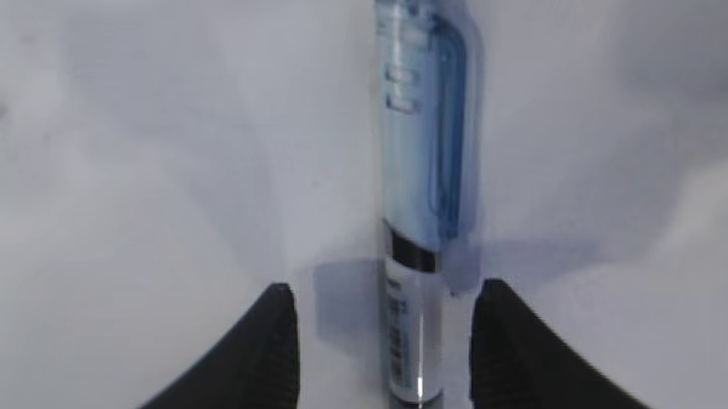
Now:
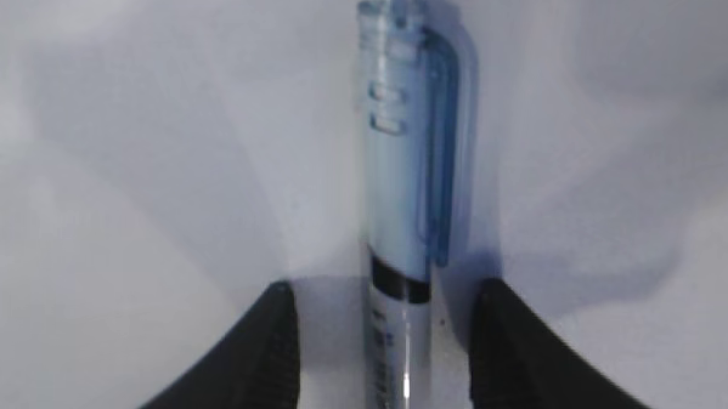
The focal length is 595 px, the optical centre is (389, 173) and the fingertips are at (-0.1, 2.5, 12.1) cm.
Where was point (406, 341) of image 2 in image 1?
[419, 309]
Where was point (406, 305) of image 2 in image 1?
[419, 274]
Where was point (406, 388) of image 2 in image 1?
[419, 354]
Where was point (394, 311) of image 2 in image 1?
[408, 280]
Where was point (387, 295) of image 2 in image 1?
[402, 265]
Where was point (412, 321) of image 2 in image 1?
[425, 289]
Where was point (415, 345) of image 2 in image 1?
[427, 313]
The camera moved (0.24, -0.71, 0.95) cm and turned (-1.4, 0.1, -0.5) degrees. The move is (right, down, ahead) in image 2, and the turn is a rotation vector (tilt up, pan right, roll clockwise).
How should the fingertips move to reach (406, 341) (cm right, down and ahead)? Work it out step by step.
Same point in image 1: (419, 309)
Lens distortion: small
Without the rotation = (419, 309) rotated by (1.4, -0.1, 0.5) degrees = (417, 294)
Parallax in y = 294 - 341 = -47 px
Pixels from centre = 294 - 173 = 121 px
Depth = (focal length * move down - pixels from centre * move ahead) / parallax = (595 * (-0.71) - 121 * 0.95) / (-47) = (-422.45 - 114.95) / (-47) = -537.4 / (-47) = 11.4 cm
Right of the camera = (x - centre x) * depth / focal length = (406 - 389) * 11.4 / 595 = 0.3 cm
Down from the camera = (y - centre y) * depth / focal length = (341 - 173) * 11.4 / 595 = 3.2 cm
Offset = (right, down, depth) - fingertips = (0.3, 3.2, 11.4) - (-0.1, 2.5, 12.1) = (0.4, 0.7, -0.7) cm
Between the fingers? yes
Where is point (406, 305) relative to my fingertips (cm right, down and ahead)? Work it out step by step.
Same point in image 1: (419, 274)
Lens distortion: small
Without the rotation = (419, 274) rotated by (1.4, -0.1, 0.5) degrees = (417, 259)
Parallax in y = 259 - 305 = -46 px
Pixels from centre = 259 - 173 = 86 px
Depth = (focal length * move down - pixels from centre * move ahead) / parallax = (595 * (-0.71) - 86 * 0.95) / (-46) = (-422.45 - 81.7) / (-46) = -504.15 / (-46) = 11.0 cm
Right of the camera = (x - centre x) * depth / focal length = (406 - 389) * 11.0 / 595 = 0.3 cm
Down from the camera = (y - centre y) * depth / focal length = (305 - 173) * 11.0 / 595 = 2.4 cm
Offset = (right, down, depth) - fingertips = (0.3, 2.4, 11.0) - (-0.1, 2.5, 12.1) = (0.4, -0.1, -1.1) cm
Between the fingers? yes
